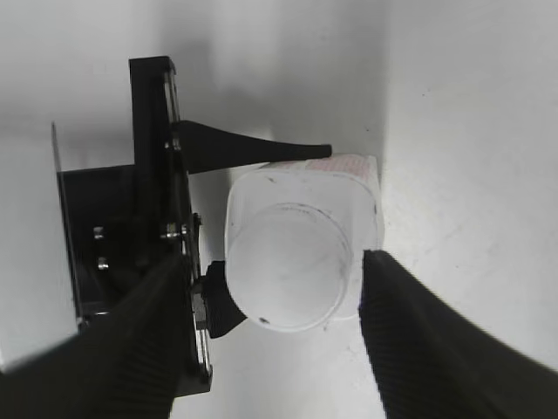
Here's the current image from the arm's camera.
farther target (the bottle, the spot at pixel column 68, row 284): the bottle
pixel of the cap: column 289, row 266
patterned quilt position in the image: patterned quilt not visible
